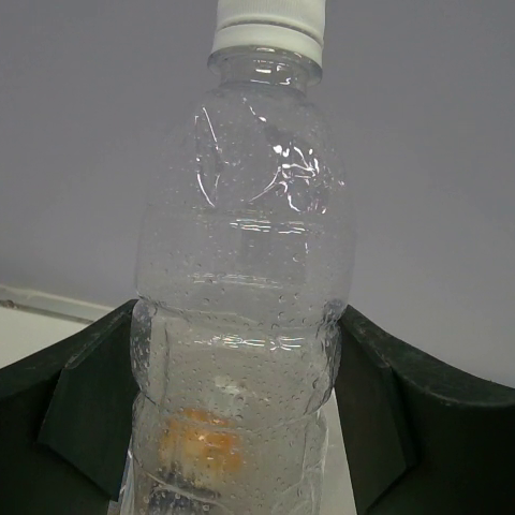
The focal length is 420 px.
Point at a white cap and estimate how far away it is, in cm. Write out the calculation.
Position in the image: (289, 26)
Opposite edges: (217, 21), (323, 32)
Apparent span = √((323 − 217)² + (32 − 21)²) = 107 px
Actual span ≈ 2.9 cm
Depth = focal length × actual span ÷ apparent span = 420 × 2.9 ÷ 107 = 11.4 cm
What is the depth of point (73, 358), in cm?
9.3
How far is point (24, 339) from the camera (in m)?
0.581
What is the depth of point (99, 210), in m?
0.511
